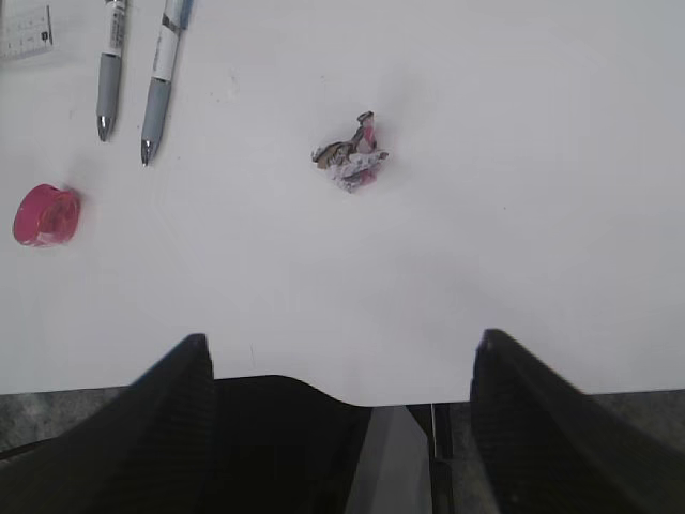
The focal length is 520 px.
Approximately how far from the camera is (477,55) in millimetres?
310

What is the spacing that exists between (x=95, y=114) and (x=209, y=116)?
81 millimetres

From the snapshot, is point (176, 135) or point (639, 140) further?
point (176, 135)

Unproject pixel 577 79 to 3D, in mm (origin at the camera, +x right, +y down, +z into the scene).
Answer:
(132, -89, 301)

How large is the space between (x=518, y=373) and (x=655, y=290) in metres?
0.251

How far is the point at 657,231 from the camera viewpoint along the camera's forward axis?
0.298m

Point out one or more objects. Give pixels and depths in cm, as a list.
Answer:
- pink sharpener (46, 212): 33.6 cm

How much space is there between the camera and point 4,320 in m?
0.381

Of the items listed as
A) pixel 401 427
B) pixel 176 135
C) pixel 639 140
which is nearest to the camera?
pixel 639 140

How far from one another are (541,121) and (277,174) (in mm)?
162

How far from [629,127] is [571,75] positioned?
0.044 metres

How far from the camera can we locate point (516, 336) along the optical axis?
12.46 inches

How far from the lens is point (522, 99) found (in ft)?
1.007

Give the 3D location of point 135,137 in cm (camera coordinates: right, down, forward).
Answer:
(-14.0, -6.6, 35.3)

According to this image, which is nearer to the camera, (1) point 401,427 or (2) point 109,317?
(2) point 109,317

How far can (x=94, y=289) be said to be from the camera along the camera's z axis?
36.6 cm

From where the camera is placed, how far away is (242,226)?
343 millimetres

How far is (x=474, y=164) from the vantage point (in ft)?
1.030
